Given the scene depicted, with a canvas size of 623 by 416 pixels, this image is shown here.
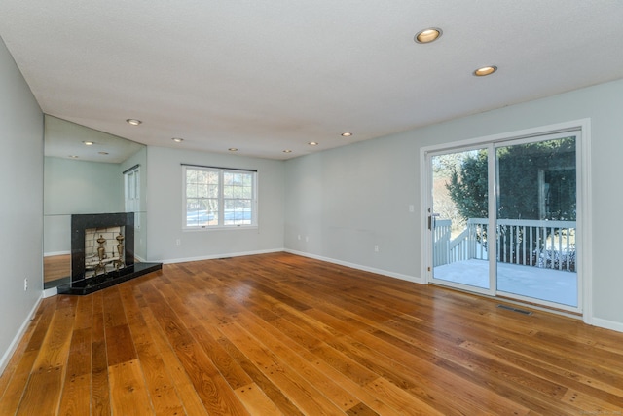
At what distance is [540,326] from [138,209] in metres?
6.38

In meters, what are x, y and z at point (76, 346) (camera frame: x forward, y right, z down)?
(2.41, -2.03, 1.19)

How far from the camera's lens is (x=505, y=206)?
359 centimetres

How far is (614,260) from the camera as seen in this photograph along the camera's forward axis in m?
2.74

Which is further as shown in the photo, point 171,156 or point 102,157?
point 171,156

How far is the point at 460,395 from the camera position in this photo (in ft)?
5.86

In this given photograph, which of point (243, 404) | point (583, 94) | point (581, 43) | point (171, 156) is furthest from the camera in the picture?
point (171, 156)

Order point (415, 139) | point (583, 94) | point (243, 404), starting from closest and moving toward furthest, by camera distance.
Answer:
point (243, 404) → point (583, 94) → point (415, 139)

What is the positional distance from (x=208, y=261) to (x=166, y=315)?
296cm

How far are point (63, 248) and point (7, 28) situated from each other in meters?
3.00

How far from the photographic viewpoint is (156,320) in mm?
2959

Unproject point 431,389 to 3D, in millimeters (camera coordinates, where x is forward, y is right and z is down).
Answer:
(1841, 792, 1193)

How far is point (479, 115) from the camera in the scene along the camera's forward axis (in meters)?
3.69

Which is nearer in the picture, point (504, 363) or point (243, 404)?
point (243, 404)

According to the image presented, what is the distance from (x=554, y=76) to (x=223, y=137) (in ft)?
14.8

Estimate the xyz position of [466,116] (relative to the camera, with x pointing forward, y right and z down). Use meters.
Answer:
(3.80, 2.11, -1.25)

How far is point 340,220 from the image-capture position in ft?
18.9

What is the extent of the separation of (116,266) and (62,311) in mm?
1609

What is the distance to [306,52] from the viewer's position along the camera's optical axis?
2219mm

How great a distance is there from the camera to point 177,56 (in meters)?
2.28

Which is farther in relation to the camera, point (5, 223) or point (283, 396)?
point (5, 223)

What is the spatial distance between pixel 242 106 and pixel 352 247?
3.33 m

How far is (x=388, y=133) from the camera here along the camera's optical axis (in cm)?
475
